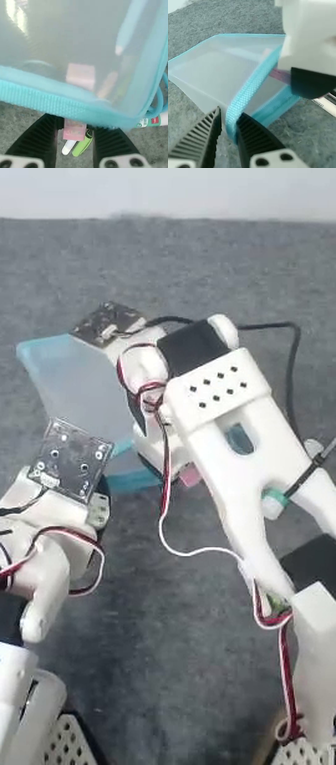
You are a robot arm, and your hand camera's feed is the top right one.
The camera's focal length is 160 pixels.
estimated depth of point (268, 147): 83 mm.
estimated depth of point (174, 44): 312 mm.
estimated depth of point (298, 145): 179 mm.
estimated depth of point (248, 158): 78 mm.
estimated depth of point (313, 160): 171 mm.
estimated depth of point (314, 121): 187 mm.
